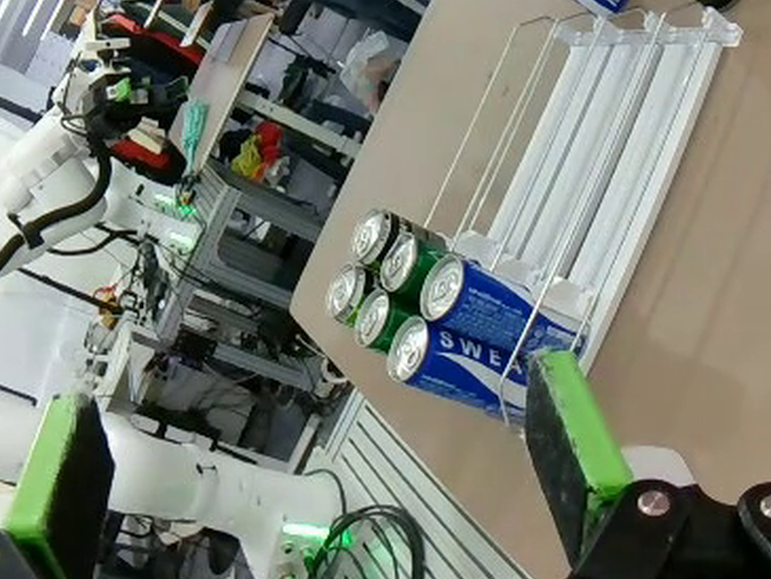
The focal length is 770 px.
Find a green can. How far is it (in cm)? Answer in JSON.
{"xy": [383, 315], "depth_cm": 62.8}
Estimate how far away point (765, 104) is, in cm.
53.4
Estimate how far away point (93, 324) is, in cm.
305.2
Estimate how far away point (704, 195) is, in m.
0.56
